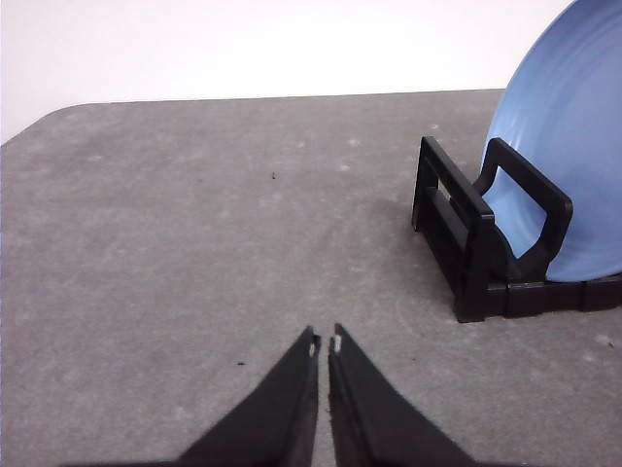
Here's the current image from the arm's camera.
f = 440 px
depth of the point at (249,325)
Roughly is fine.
Roughly 286 millimeters.
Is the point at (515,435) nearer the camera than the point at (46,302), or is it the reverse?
Looks like the point at (515,435).
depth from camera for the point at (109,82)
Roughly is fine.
Depth: 682 millimeters.
